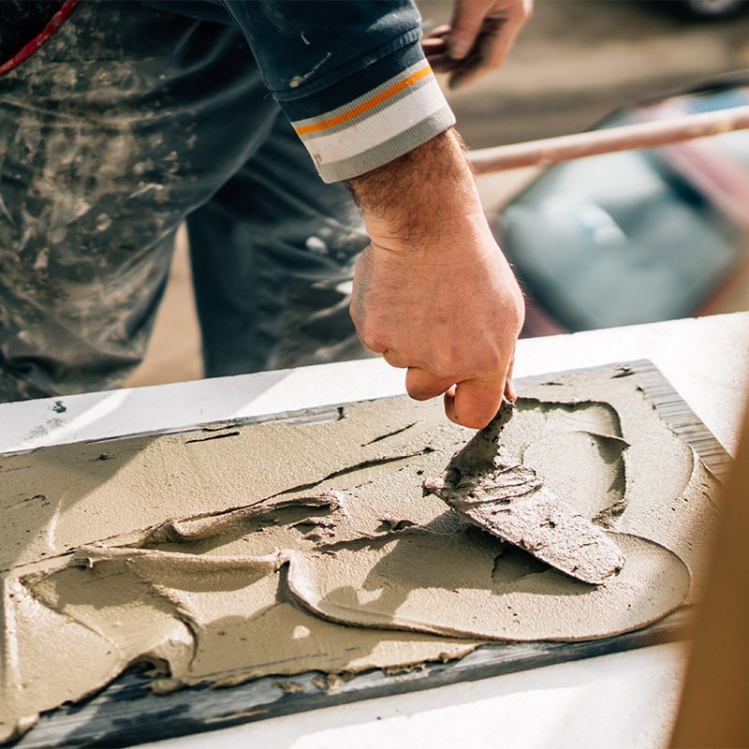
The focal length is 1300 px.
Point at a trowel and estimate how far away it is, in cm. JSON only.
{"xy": [522, 507], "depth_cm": 93.9}
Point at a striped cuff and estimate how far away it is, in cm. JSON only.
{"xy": [376, 124], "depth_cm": 81.5}
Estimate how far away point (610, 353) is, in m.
1.163
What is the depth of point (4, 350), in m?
1.254
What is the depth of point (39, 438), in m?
1.042
